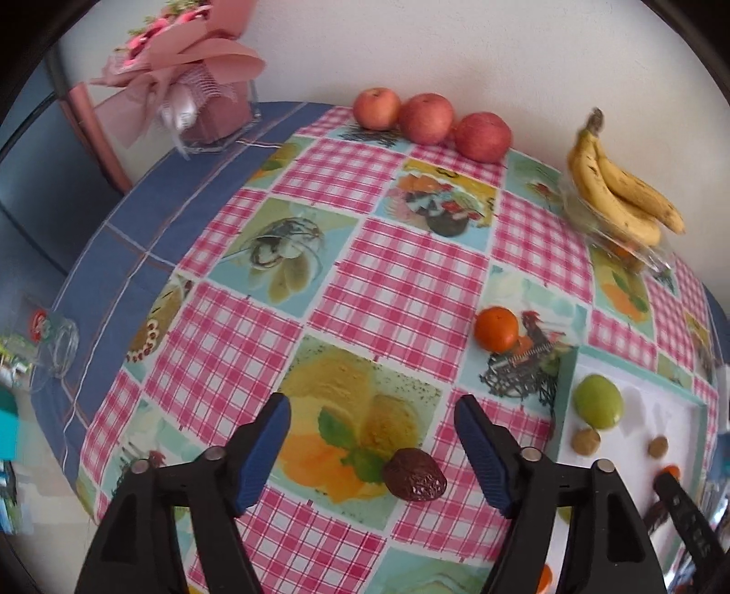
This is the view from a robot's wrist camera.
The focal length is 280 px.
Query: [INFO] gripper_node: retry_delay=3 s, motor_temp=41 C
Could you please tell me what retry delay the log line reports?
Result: The log line reports a retry delay of 3 s.
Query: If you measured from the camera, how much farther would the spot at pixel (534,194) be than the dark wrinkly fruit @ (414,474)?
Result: Roughly 0.139m
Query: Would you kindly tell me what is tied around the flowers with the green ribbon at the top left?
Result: The ribbon is pink, not green.
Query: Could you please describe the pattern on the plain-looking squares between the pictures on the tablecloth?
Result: Those squares have a pink and white checked gingham pattern.
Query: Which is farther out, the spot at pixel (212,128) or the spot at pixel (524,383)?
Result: The spot at pixel (212,128)
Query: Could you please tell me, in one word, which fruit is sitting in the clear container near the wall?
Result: Bananas
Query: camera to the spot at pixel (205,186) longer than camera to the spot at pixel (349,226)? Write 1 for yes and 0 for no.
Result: 1
